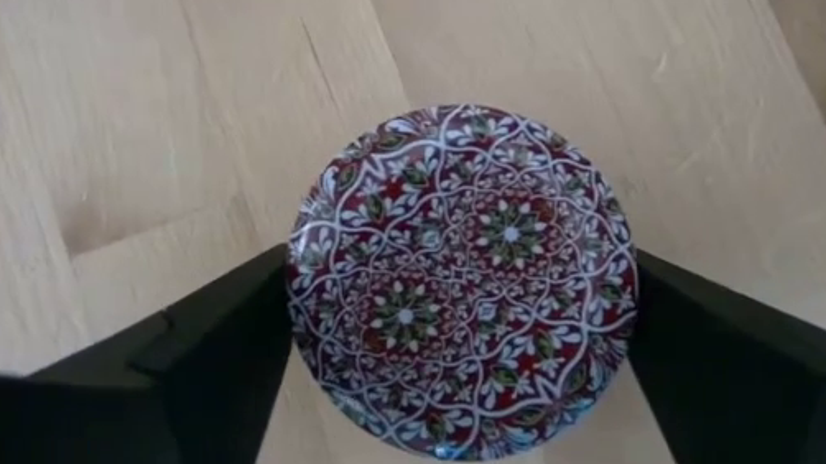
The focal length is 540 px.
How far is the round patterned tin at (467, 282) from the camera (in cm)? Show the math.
True size ≈ 5.9 cm
Endpoints: (288, 282), (635, 282)
Size in the image = 635 - 288 = 347 px
Distance = focal length * true size / size in the image = 540 * 5.9 / 347 = 9.2 cm
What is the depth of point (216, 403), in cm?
7.0
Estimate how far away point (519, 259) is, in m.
0.091
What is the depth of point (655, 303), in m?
0.088
